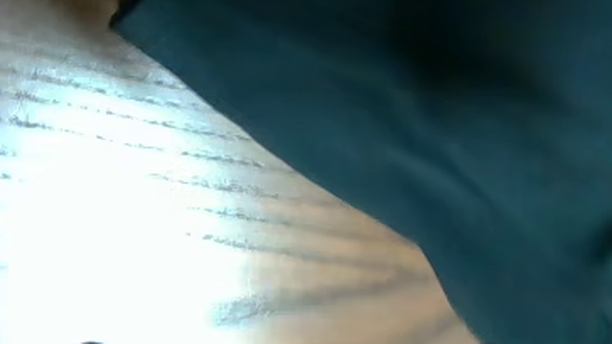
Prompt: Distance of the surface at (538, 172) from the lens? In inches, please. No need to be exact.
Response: Roughly 7 in from the viewpoint.

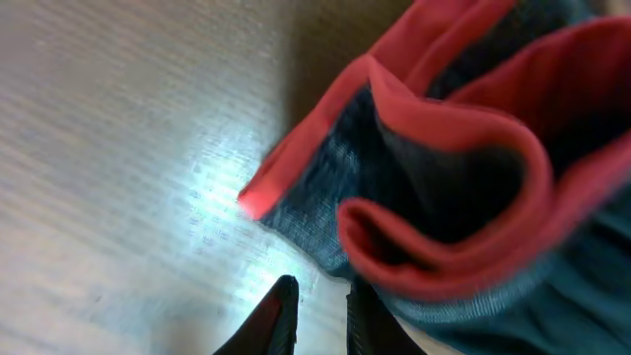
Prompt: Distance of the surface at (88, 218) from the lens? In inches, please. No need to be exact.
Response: Roughly 6 in from the viewpoint.

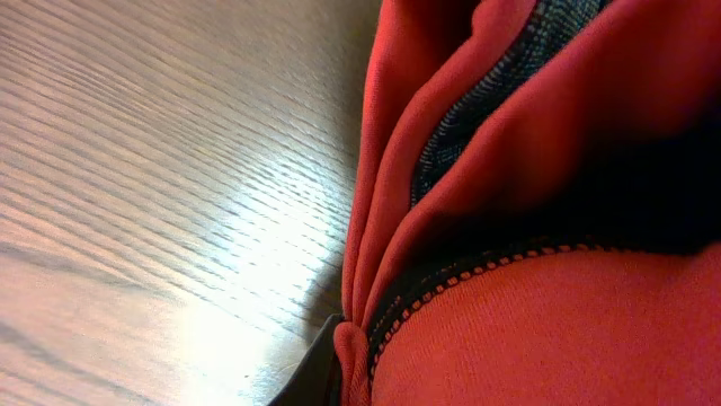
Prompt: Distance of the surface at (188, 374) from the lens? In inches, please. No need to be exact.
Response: Roughly 7 in from the viewpoint.

